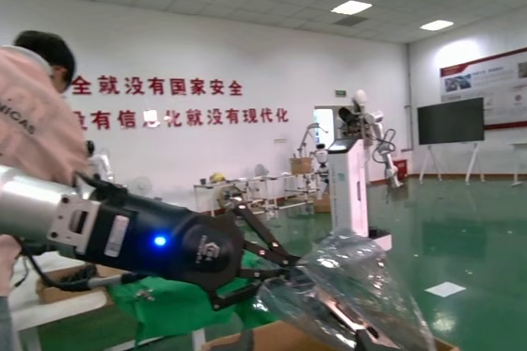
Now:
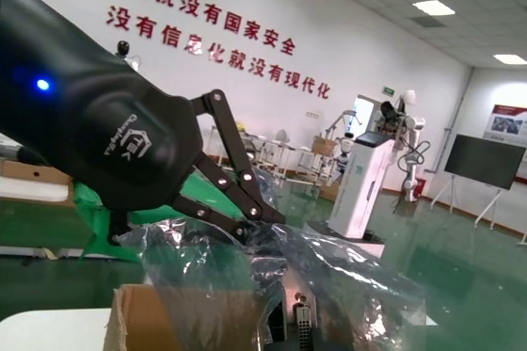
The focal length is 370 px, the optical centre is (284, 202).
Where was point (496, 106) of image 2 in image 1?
[442, 70]
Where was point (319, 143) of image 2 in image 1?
[296, 164]
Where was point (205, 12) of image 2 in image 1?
[150, 87]
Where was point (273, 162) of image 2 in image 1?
[261, 197]
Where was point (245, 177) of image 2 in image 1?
[273, 244]
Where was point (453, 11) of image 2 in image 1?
[369, 4]
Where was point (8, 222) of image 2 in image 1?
[48, 345]
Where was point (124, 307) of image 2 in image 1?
out of view
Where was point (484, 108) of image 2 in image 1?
[432, 76]
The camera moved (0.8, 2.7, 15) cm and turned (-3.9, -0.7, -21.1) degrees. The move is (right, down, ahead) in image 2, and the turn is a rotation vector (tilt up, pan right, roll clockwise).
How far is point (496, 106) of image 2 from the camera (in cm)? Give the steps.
Match in image 1: (442, 70)
Lens distortion: small
With the camera's turn undone = (442, 70) rotated by (3.9, 0.7, 21.1) degrees = (493, 110)
Shift in y = 110 - 106 = 4 px, too small to triangulate
Depth by eye ≈ 664.2 cm
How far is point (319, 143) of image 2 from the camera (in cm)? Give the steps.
Match in image 1: (296, 164)
Lens distortion: small
With the camera's turn undone = (296, 164) rotated by (3.9, 0.7, 21.1) degrees = (318, 147)
Shift in y = 147 - 143 = 4 px, too small to triangulate
Depth by eye ≈ 587.1 cm
